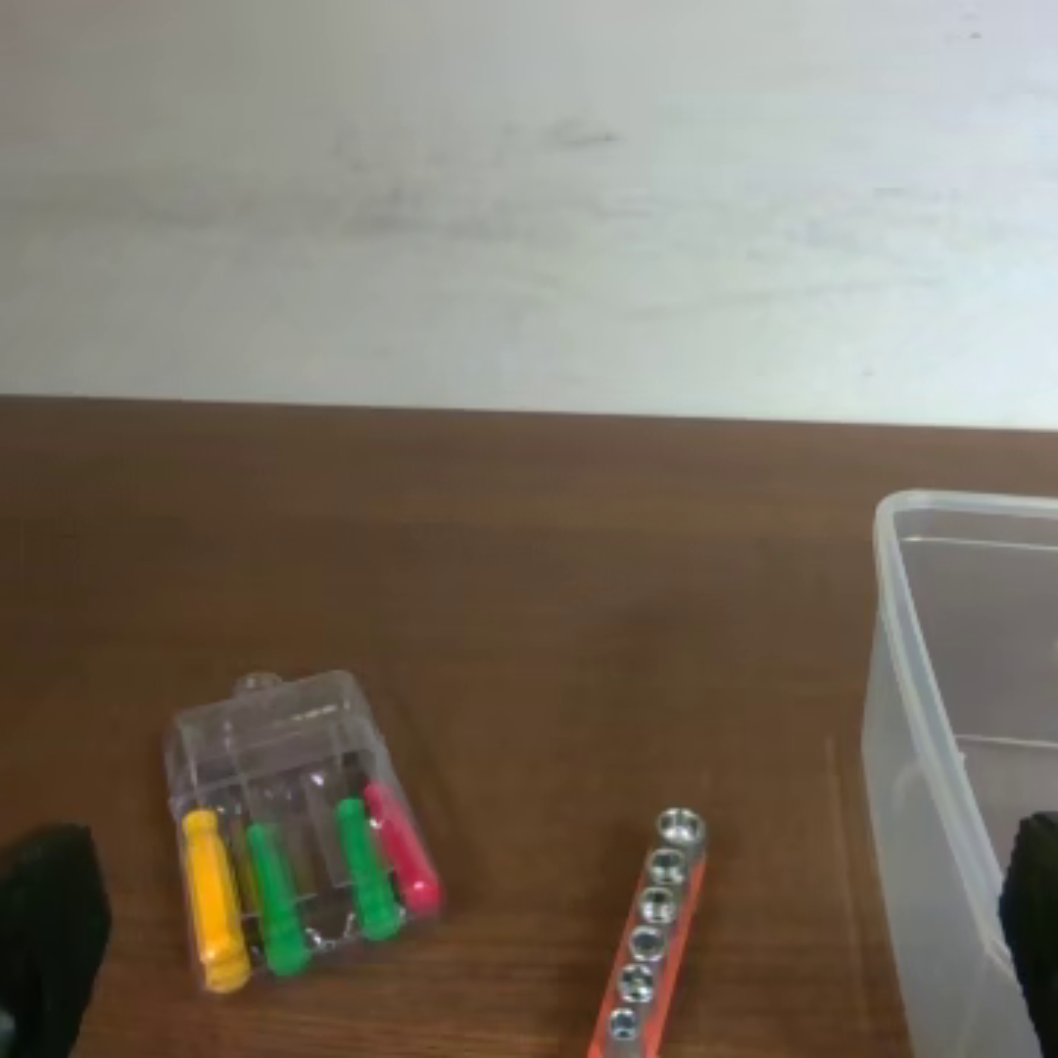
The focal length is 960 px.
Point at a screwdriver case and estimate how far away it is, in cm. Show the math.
Location: (307, 868)
Endpoints: (181, 861), (395, 779)
Size in pixels = sqrt((395 - 181)^2 + (861 - 779)^2) = 229 px
Actual size: about 7.2 cm
Distance from the camera = focal length * actual size / size in pixels = 960 * 7.2 / 229 = 30.2 cm
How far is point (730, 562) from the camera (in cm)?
47.6
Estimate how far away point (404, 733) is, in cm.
36.7
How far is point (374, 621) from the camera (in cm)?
43.0
